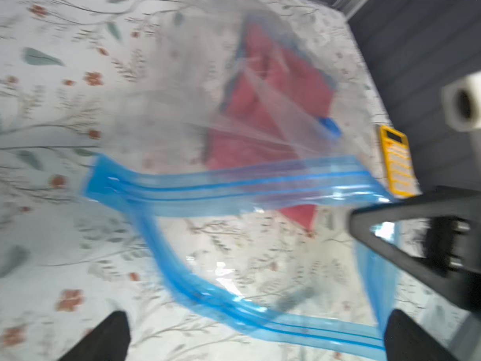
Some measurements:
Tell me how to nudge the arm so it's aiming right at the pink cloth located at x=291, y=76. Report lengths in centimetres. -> right 6.4 centimetres and up 2.0 centimetres
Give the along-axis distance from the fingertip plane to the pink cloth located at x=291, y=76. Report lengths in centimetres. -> 43.0 centimetres
